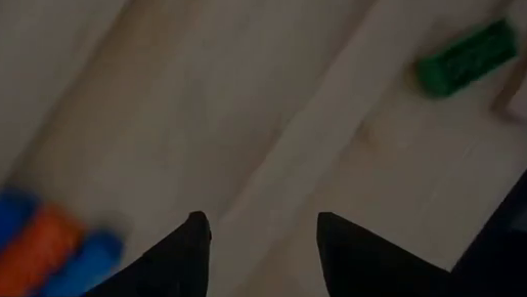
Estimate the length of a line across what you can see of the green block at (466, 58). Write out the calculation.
Physical size ≈ 3.3 cm
Opposite edges: (457, 41), (477, 80)
Size in pixels = √((477 − 457)² + (80 − 41)²) = 44 px
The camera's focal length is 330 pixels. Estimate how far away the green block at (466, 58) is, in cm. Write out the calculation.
Distance from the camera = focal length × physical size ÷ size in pixels = 330 × 3.3 ÷ 44 = 24.8 cm
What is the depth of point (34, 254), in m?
0.210
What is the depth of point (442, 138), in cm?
26.8
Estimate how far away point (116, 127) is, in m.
0.228
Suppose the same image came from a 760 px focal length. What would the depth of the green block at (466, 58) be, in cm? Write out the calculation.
Distance from the camera = focal length × physical size ÷ size in pixels = 760 × 3.3 ÷ 44 = 57.0 cm
